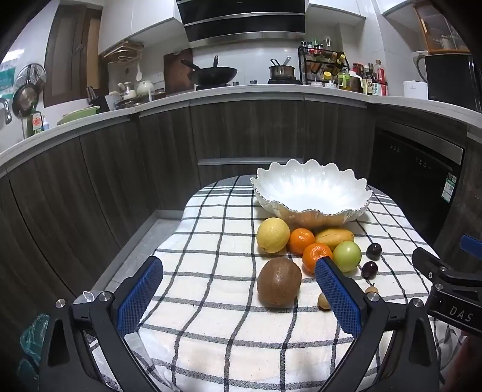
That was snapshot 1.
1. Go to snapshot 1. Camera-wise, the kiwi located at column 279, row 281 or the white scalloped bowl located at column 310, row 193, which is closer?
The kiwi.
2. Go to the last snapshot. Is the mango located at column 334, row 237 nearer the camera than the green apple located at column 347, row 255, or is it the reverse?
The green apple.
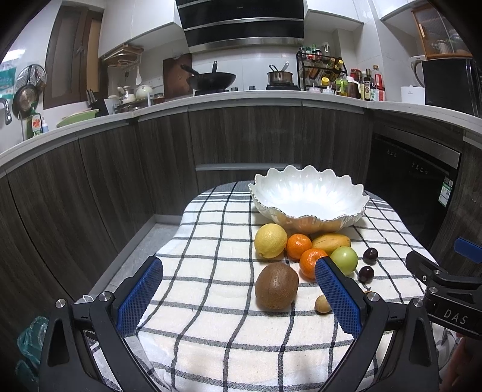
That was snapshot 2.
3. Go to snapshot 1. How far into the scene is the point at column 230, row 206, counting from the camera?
About 17.8 inches.
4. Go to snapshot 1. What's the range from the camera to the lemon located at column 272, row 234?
About 11.2 inches.
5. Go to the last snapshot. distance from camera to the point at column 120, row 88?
About 41.8 inches.
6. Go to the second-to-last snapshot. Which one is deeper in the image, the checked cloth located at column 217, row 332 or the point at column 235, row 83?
The point at column 235, row 83.
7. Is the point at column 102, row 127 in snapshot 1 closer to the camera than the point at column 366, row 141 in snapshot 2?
Yes.
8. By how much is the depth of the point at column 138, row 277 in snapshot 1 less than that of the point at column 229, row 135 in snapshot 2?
33.1 inches.
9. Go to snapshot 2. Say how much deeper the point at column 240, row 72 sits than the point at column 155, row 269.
About 43.0 inches.
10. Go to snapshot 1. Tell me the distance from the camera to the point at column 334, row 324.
About 6.9 inches.
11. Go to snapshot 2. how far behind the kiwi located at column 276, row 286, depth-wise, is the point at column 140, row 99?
About 39.4 inches.
